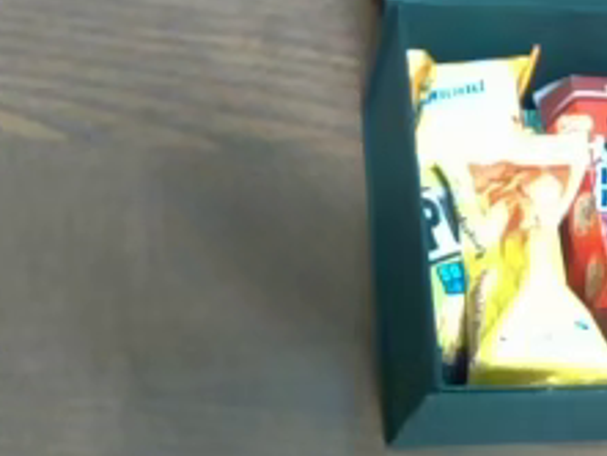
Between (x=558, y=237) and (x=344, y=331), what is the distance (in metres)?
0.108

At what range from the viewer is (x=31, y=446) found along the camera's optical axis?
1.221 feet

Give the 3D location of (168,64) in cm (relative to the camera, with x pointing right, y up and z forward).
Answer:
(-6.7, 8.1, 46.8)

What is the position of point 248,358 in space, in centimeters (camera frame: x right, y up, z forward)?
(-2.4, -5.9, 39.8)

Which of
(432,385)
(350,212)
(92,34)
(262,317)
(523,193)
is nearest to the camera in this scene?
(432,385)

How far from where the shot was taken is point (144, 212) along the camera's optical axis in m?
0.427

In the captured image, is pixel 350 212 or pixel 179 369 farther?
pixel 350 212

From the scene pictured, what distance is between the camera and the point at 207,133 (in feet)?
1.478

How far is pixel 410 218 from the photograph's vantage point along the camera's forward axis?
0.363m

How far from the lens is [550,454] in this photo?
1.275 ft

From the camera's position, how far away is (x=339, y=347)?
404 millimetres

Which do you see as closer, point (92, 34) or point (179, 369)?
point (179, 369)

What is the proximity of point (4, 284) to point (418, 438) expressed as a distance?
195 millimetres

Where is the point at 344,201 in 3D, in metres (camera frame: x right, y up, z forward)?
(0.021, 0.012, 0.440)

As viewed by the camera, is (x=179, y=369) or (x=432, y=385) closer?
(x=432, y=385)

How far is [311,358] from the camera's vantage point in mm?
400

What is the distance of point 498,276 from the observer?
0.365m

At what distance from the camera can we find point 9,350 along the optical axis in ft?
1.281

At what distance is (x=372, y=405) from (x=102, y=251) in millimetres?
141

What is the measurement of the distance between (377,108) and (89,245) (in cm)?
14.8

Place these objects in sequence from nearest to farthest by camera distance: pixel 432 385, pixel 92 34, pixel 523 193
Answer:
pixel 432 385, pixel 523 193, pixel 92 34

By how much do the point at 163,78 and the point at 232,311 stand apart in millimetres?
131

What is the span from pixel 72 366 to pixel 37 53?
167 millimetres
